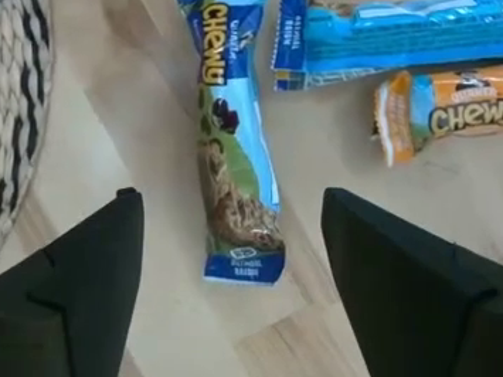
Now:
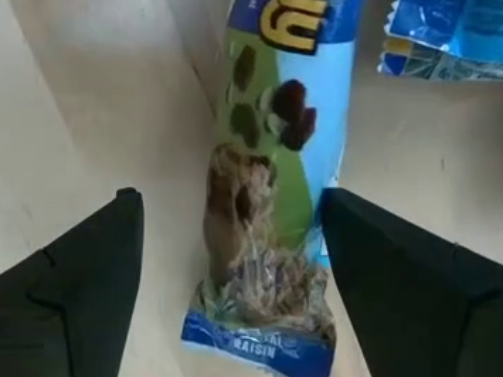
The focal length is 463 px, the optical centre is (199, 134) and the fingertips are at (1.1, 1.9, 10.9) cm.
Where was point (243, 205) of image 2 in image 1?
[212, 166]
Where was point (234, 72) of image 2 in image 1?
[198, 103]
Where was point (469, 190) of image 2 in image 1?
[348, 148]
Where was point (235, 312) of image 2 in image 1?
[223, 236]
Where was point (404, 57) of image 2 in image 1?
[286, 80]
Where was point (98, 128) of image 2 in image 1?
[137, 154]
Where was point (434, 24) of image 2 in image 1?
[293, 61]
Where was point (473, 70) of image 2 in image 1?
[320, 79]
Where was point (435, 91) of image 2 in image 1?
[313, 97]
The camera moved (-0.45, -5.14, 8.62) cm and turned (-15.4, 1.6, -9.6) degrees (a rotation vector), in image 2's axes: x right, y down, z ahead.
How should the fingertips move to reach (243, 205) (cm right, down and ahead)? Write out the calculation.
In image 1: (212, 166)
Lens distortion: small
Corrected for the turn = (212, 166) rotated by (15.4, -1.6, 9.6) degrees = (204, 42)
Disparity in y = 42 - 205 = -163 px
Pixels from centre = 42 - 134 = -92 px
Depth = (focal length × move down - pixels from centre × move ahead) / disparity = (463 × (-5.14) - (-92) × 8.62) / (-163) = (-2379.82 - (-793.04)) / (-163) = -1586.78 / (-163) = 9.7 cm
Right of the camera = (x - centre x) × depth / focal length = (243 - 199) × 9.7 / 463 = 0.9 cm
Down from the camera = (y - centre y) × depth / focal length = (205 - 134) × 9.7 / 463 = 1.5 cm
From the fingertips = (right, down, depth) - fingertips = (0.9, 1.5, 9.7) - (1.1, 1.9, 10.9) = (-0.2, -0.4, -1.2) cm
Would closing now pinch that exact spot? yes
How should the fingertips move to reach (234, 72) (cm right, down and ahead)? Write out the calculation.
In image 1: (198, 103)
Lens distortion: small
Corrected for the turn = (198, 103) rotated by (15.4, -1.6, 9.6) degrees = (201, -28)
Disparity in y = -28 - 72 = -100 px
Pixels from centre = -28 - 134 = -162 px
Depth = (focal length × move down - pixels from centre × move ahead) / disparity = (463 × (-5.14) - (-162) × 8.62) / (-100) = (-2379.82 - (-1396.44)) / (-100) = -983.38 / (-100) = 9.8 cm
Right of the camera = (x - centre x) × depth / focal length = (234 - 199) × 9.8 / 463 = 0.7 cm
Down from the camera = (y - centre y) × depth / focal length = (72 - 134) × 9.8 / 463 = -1.3 cm
From the fingertips = (right, down, depth) - fingertips = (0.7, -1.3, 9.8) - (1.1, 1.9, 10.9) = (-0.4, -3.2, -1.1) cm
Would closing now pinch that exact spot? no
